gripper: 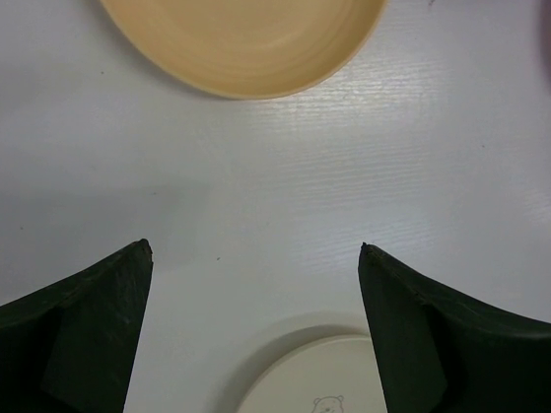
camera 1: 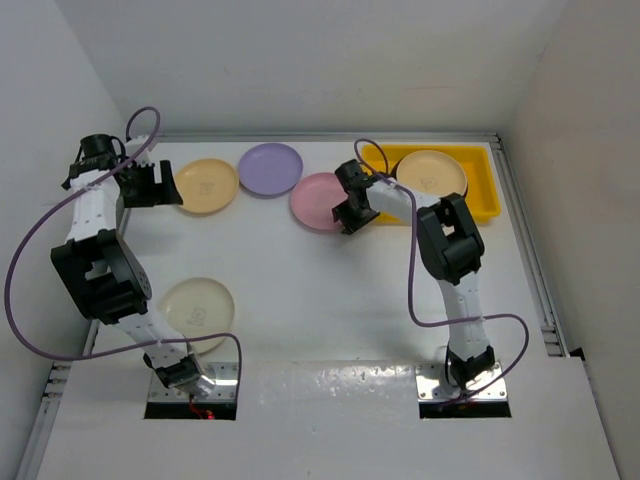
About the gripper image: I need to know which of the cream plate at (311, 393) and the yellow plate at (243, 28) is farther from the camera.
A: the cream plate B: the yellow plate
A

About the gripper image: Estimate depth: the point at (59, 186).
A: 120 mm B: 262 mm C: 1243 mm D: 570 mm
B

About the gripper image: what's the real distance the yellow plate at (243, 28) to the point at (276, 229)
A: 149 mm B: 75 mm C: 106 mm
A

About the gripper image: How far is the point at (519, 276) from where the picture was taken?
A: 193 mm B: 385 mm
B

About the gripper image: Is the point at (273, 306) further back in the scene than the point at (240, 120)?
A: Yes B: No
A

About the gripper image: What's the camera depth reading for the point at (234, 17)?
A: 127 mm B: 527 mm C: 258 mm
C

